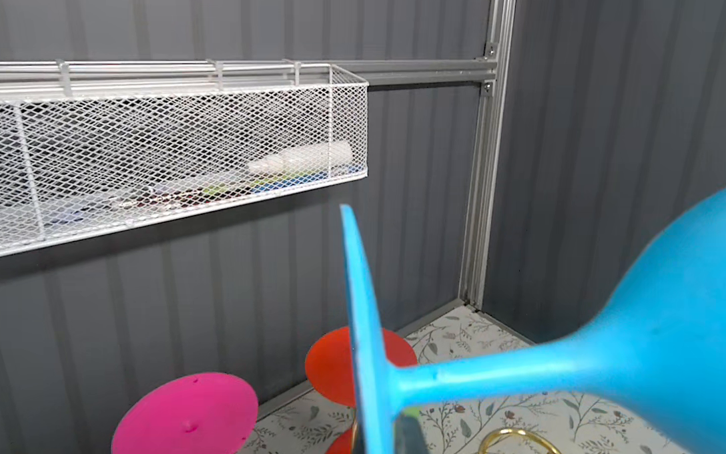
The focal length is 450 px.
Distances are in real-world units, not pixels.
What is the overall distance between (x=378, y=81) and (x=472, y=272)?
48.0 cm

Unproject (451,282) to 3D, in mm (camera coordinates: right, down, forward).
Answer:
(193, 108, 967)

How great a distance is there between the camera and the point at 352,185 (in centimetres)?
70.7

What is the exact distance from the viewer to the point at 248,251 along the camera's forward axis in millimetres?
630

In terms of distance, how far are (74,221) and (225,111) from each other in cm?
15.1

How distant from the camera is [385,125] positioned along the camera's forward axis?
0.71 metres

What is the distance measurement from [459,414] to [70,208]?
22.11 inches

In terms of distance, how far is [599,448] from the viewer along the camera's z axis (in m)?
0.63

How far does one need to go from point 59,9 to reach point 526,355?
498 millimetres

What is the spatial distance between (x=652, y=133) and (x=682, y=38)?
0.13 meters

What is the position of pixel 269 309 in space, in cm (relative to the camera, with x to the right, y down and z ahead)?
(-13.6, 11.2, 68.5)

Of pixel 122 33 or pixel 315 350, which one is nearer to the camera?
pixel 315 350

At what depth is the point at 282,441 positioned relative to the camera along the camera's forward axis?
64.5 cm

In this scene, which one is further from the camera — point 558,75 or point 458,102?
point 458,102

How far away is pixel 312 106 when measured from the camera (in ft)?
1.55

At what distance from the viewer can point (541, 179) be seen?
80.4 cm

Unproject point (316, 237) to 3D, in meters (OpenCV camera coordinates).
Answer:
(-0.068, 0.013, 0.695)

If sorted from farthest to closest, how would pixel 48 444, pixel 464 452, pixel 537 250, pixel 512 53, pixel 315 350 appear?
1. pixel 537 250
2. pixel 512 53
3. pixel 464 452
4. pixel 48 444
5. pixel 315 350

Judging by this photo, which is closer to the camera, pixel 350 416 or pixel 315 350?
pixel 315 350

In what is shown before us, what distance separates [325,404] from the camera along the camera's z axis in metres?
0.70

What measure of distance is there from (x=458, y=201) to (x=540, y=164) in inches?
6.82

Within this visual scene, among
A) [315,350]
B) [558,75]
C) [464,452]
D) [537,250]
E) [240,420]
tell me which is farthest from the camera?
[537,250]

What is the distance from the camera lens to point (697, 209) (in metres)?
0.10
